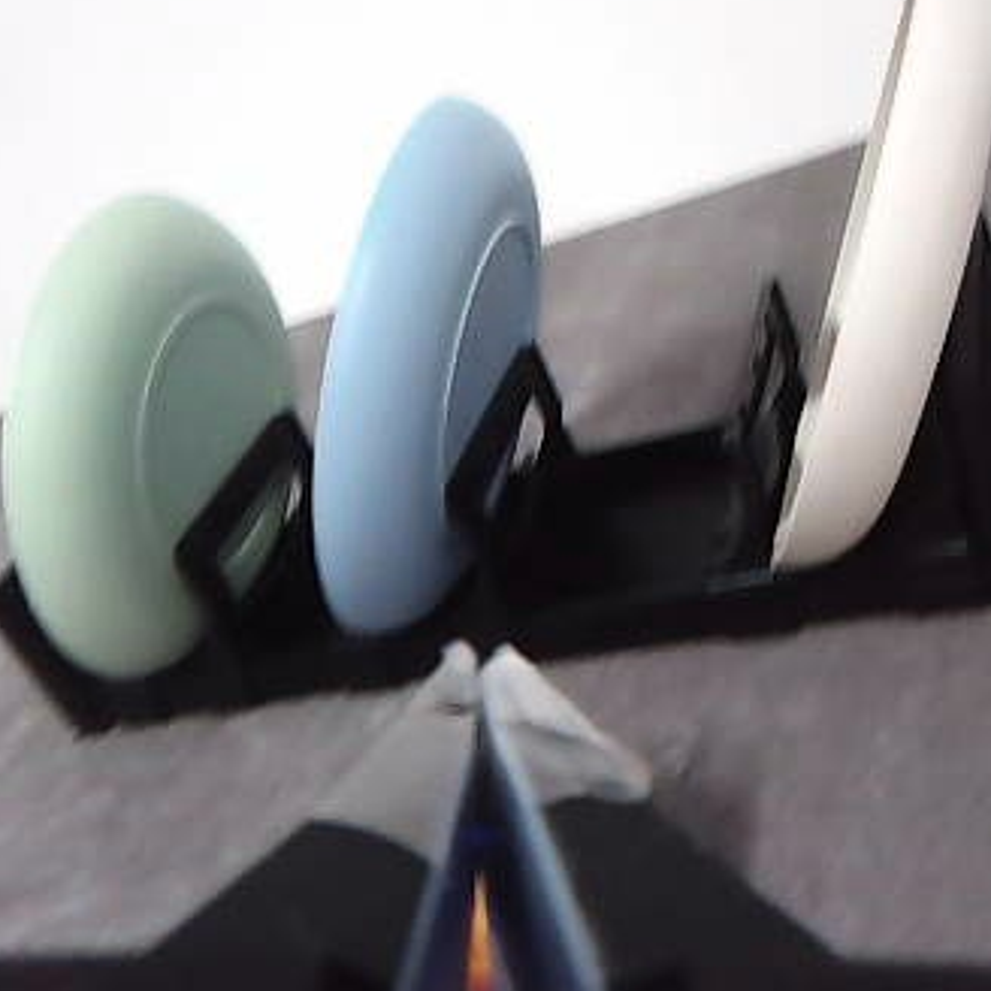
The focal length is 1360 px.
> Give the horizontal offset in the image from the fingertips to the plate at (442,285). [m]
Estimate: 0.012 metres to the left.
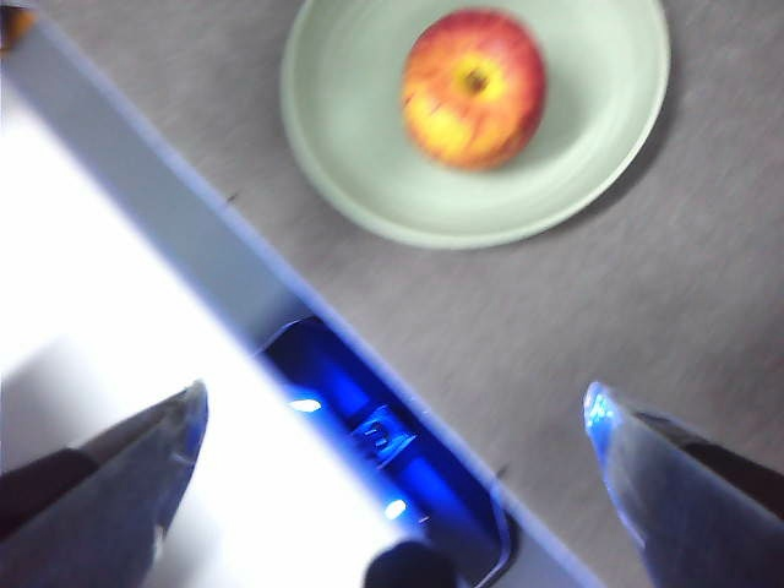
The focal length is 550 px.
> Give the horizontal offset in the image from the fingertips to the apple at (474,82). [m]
Estimate: 0.033 metres to the right.
